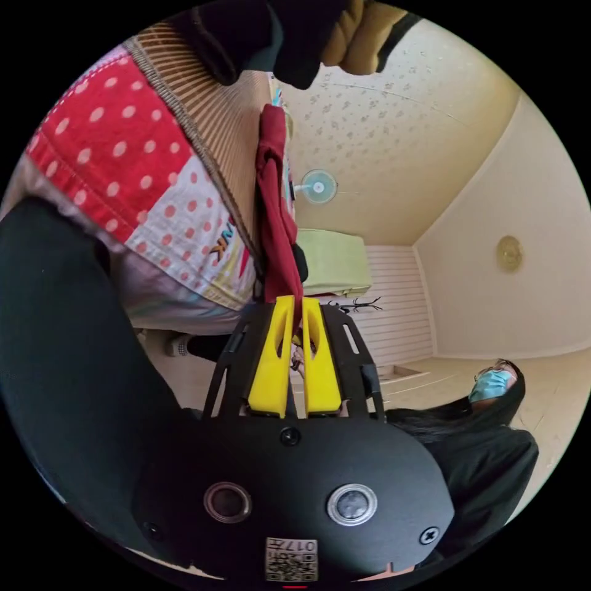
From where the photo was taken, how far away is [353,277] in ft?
8.18

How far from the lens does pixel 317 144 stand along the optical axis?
1271mm

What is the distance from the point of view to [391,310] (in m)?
2.63

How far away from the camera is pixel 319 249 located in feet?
8.20

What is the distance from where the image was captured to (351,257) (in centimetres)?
255.7

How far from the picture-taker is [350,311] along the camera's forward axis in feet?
8.64

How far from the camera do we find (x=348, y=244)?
2.60 meters

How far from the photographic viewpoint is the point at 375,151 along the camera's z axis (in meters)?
1.30

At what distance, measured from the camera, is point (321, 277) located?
95.49 inches
